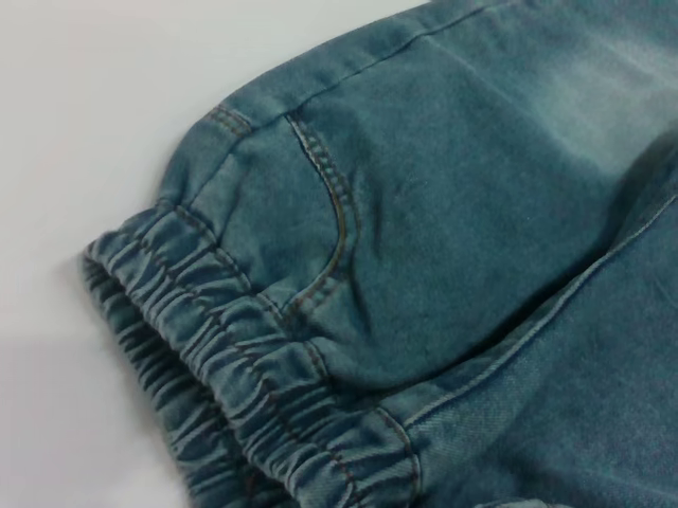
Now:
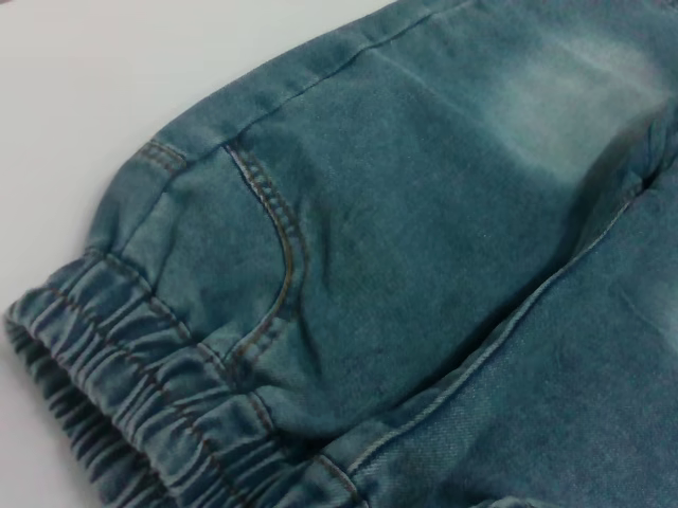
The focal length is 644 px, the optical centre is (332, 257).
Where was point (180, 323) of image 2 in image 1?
[242, 274]
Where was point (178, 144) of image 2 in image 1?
[244, 111]
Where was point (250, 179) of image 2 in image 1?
[308, 148]
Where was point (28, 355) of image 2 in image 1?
[102, 291]
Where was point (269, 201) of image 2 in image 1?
[325, 171]
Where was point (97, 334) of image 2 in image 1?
[168, 277]
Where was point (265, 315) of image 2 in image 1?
[319, 274]
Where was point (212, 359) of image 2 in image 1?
[271, 308]
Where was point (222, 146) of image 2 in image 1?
[284, 116]
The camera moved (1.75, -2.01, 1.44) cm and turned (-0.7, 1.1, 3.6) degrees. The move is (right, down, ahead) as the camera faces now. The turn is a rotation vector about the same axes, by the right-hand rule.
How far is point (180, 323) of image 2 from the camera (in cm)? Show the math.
Match in image 1: (242, 274)
Lens distortion: small
Without the rotation = (242, 274) rotated by (0.7, -1.1, -3.6) degrees = (230, 272)
Shift in y = 272 − 323 = -51 px
Pixels from centre = 272 − 257 = 15 px
Depth = (focal length × move down − pixels from centre × move ahead) ÷ shift = (644 × (-2.01) − 15 × 1.44) ÷ (-51) = (-1294.44 − 21.6) ÷ (-51) = -1316.04 ÷ (-51) = 25.8 cm
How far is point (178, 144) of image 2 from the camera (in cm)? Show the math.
Match in image 1: (244, 111)
Lens distortion: small
Without the rotation = (244, 111) rotated by (0.7, -1.1, -3.6) degrees = (222, 109)
Shift in x = 222 − 178 = 44 px
Pixels from centre = 222 − 332 = -110 px
Depth = (focal length × move right − pixels from centre × move ahead) ÷ shift = (644 × 1.75 − (-110) × 1.44) ÷ 44 = (1127 − (-158.4)) ÷ 44 = 1285.4 ÷ 44 = 29.2 cm
